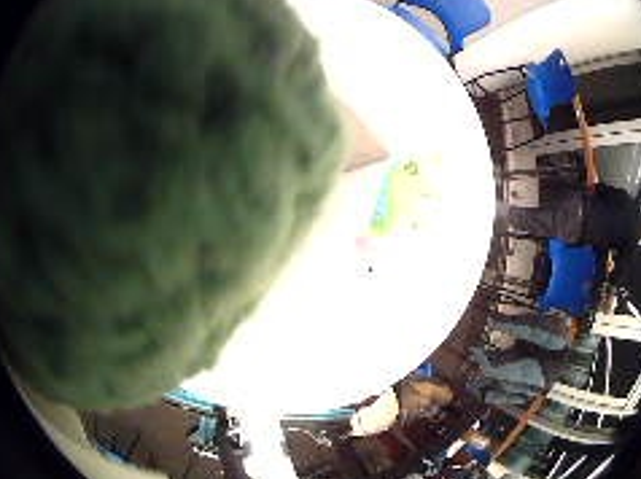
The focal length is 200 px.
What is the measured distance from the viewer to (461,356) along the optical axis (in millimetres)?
1754

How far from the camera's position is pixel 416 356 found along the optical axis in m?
0.48

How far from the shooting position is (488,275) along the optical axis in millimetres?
1725

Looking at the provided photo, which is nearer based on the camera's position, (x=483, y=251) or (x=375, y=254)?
(x=375, y=254)

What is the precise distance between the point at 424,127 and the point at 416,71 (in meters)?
0.17

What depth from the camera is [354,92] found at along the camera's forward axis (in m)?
0.34

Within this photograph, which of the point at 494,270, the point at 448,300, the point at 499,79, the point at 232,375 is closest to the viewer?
the point at 232,375

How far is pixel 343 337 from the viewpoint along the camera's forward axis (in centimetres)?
40.5

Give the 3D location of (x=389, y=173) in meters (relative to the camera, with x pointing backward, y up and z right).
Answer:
(-0.376, 0.131, 0.138)

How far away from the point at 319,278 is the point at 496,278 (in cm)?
243.1

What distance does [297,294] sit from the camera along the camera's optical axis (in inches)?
14.39

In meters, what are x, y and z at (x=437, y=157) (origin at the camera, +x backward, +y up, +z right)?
(-0.425, 0.198, 0.292)

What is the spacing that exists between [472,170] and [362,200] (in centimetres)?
39.2

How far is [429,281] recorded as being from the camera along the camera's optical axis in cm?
45.7

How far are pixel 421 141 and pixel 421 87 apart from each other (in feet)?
0.53

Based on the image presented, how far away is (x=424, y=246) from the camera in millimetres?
440

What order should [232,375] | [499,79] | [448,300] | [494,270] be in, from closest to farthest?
[232,375], [448,300], [499,79], [494,270]

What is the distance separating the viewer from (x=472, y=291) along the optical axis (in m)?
0.52

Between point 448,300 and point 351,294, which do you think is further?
point 448,300

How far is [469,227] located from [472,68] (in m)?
1.93

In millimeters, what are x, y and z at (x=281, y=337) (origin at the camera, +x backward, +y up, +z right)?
(-367, -187, -75)

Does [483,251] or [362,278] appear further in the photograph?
[483,251]

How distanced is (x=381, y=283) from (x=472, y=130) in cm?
54.2
